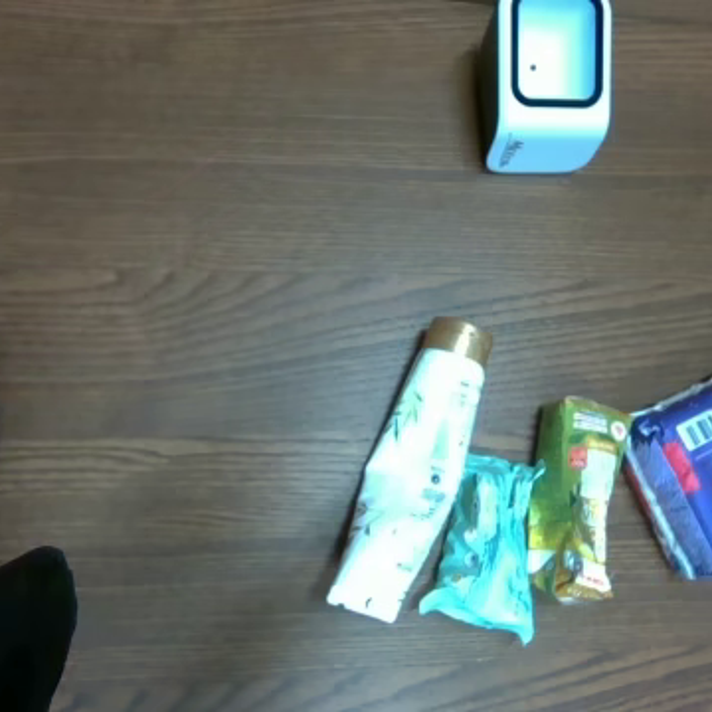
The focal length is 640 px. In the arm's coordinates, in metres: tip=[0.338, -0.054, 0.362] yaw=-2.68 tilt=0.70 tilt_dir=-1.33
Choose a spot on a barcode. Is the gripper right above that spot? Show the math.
Barcode: at (703, 428)
Where the gripper would land: (304, 521)
Offset right in the image ≈ 0.273 m
Offset up in the image ≈ 0.065 m
Image right, in the arm's axes = (cos(yaw), sin(yaw)) = (cos(-2.68), sin(-2.68)) = (-0.895, -0.445)
Image up, in the arm's axes = (-sin(yaw), cos(yaw)) = (0.445, -0.895)
Move = offset right × image right + offset up × image up = 0.273 × (-0.895, -0.445) + 0.065 × (0.445, -0.895) = (-0.215, -0.180) m
Target = tip + move = (0.338, -0.054) + (-0.215, -0.180) = (0.123, -0.234) m
Length of the move = √((-0.215)² + (-0.180)²) = 0.280 m
Lined up (within 0.02 m)? 0.280 ≥ 0.02, so no
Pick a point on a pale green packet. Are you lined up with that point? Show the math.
Pale green packet: at (483, 596)
Where the gripper would land: (304, 521)
Offset right in the image ≈ 0.117 m
Offset up in the image ≈ -0.047 m
Image right, in the arm's axes = (cos(yaw), sin(yaw)) = (cos(-2.68), sin(-2.68)) = (-0.895, -0.445)
Image up, in the arm's axes = (-sin(yaw), cos(yaw)) = (0.445, -0.895)
Move = offset right × image right + offset up × image up = 0.117 × (-0.895, -0.445) + (-0.047) × (0.445, -0.895) = (-0.126, -0.010) m
Target = tip + move = (0.338, -0.054) + (-0.126, -0.010) = (0.212, -0.064) m
Length of the move = √((-0.126)² + (-0.010)²) = 0.126 m
Lined up (within 0.02 m)? 0.126 ≥ 0.02, so no
